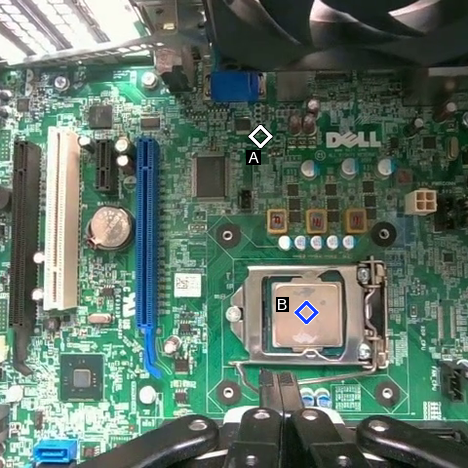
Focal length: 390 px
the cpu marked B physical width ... 3.2 centimetres
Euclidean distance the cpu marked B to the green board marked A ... 8.7 centimetres
